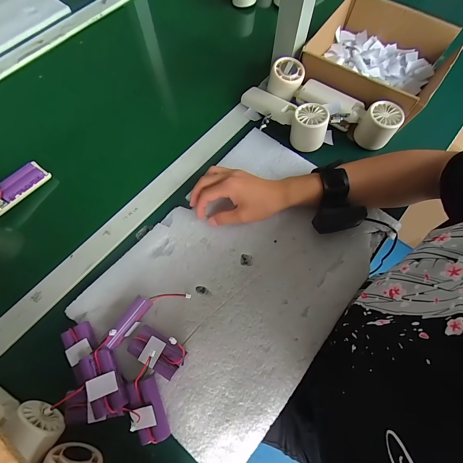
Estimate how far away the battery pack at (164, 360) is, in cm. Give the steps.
Opposite edges: (135, 330), (182, 365)
Actual span ≈ 7.1 cm
Span in the image = √((182 - 135)² + (365 - 330)²) = 59 px
Focal length ≈ 260 px
Distance = focal length × actual span / span in the image = 260 × 7.1 / 59 = 31.3 cm
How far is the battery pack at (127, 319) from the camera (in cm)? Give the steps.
Opposite edges: (147, 298), (107, 347)
Actual span ≈ 7.8 cm
Span in the image = √((147 - 107)² + (347 - 298)²) = 63 px
Distance = focal length × actual span / span in the image = 260 × 7.8 / 63 = 32.2 cm
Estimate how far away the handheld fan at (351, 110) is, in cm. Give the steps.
Opposite edges: (309, 79), (392, 138)
Actual span ≈ 16.8 cm
Span in the image = √((392 - 309)² + (138 - 79)²) = 102 px
Distance = focal length × actual span / span in the image = 260 × 16.8 / 102 = 42.8 cm
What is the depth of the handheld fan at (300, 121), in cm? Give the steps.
Opposite edges: (240, 101), (328, 124)
Actual span ≈ 15.0 cm
Span in the image = √((328 - 240)² + (124 - 101)²) = 91 px
Distance = focal length × actual span / span in the image = 260 × 15.0 / 91 = 42.9 cm
